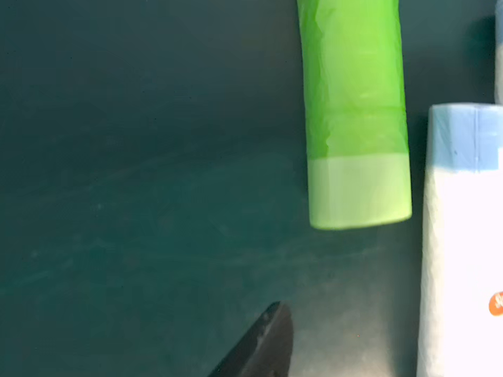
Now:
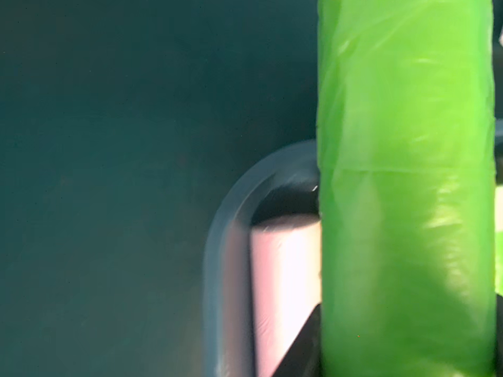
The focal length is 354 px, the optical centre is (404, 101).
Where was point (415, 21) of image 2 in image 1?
moved
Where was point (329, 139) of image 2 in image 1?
moved
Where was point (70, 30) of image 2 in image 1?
out of view
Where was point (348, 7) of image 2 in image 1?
moved
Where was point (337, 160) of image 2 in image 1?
moved
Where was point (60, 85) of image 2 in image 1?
out of view
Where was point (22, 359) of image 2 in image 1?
out of view
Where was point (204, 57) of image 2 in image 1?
out of view
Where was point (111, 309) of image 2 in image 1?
out of view
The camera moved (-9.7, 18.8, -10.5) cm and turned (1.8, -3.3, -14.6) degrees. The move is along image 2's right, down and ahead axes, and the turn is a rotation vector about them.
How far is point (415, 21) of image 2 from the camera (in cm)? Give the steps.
In image 1: it moved, so can't triangulate
Estimated depth ~ 7.7 cm
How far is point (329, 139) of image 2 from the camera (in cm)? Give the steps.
In image 1: it moved, so can't triangulate
Estimated depth ~ 7.9 cm
